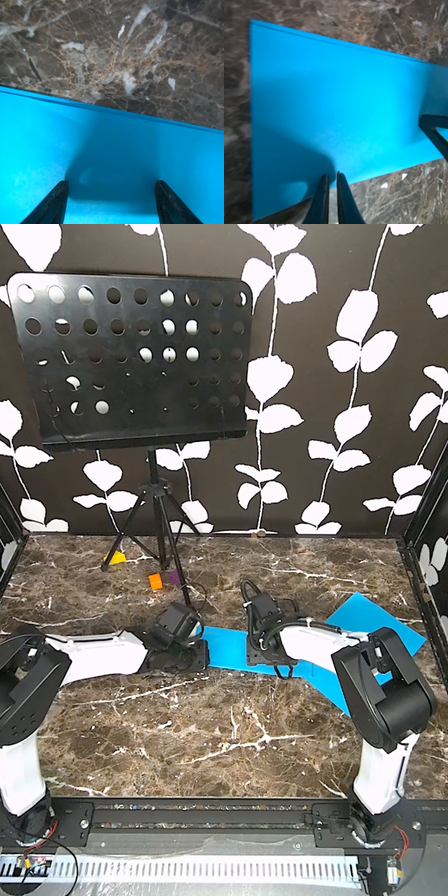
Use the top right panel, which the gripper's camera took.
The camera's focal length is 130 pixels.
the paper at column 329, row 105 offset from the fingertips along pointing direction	1 inch.
